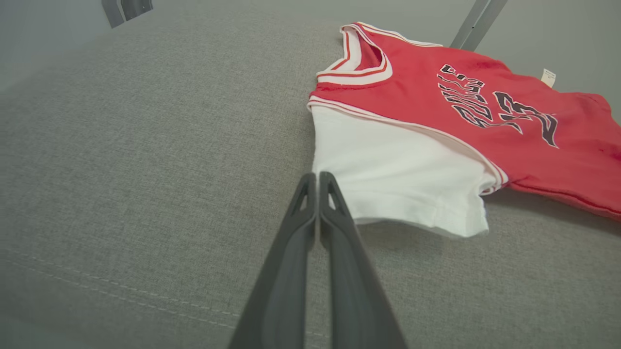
Work out how far the sleeve at pixel [398, 184] is from the camera's viewpoint. (Unit: meters) Just the number. 0.155
Work out how far the spot at pixel [193, 71] is from the camera's viewpoint. (Unit: meters) Just the number. 0.244
Work out how far the spot at pixel [329, 94] is from the camera's viewpoint. (Unit: meters) Just the number. 0.239
